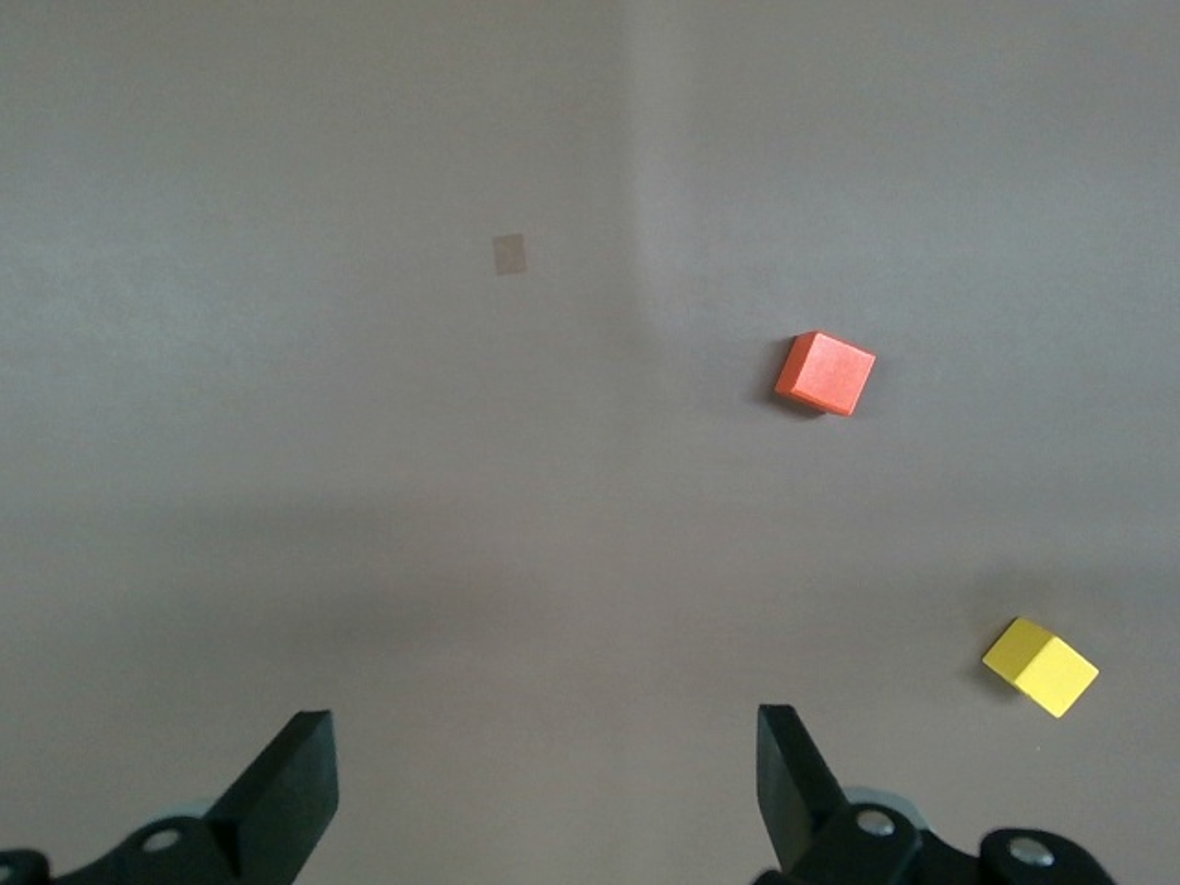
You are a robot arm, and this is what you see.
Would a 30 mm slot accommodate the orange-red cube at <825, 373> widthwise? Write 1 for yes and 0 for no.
0
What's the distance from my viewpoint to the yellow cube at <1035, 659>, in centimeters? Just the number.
55.9
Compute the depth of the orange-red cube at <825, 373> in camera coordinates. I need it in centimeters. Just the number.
52.4
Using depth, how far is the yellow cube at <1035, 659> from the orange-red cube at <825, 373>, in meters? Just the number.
0.286
